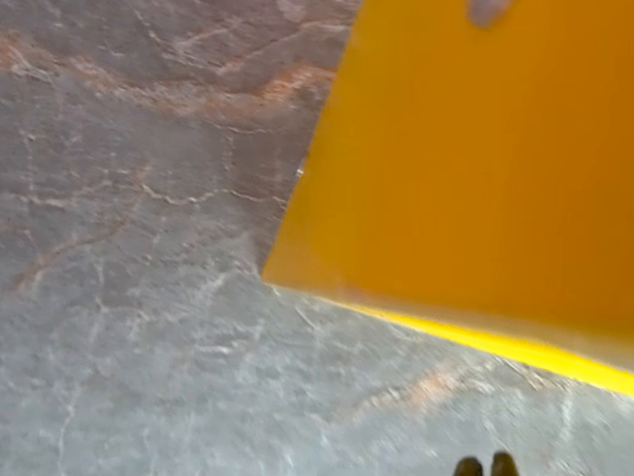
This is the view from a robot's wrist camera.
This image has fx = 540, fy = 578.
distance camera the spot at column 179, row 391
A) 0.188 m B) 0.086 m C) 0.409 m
A
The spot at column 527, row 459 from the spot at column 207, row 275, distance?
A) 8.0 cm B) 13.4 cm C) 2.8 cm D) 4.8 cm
B
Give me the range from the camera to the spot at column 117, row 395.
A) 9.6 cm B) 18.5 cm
B
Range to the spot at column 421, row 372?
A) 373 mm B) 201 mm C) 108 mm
B
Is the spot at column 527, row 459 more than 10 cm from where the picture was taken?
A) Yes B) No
A
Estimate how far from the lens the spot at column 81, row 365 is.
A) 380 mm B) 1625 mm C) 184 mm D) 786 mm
C
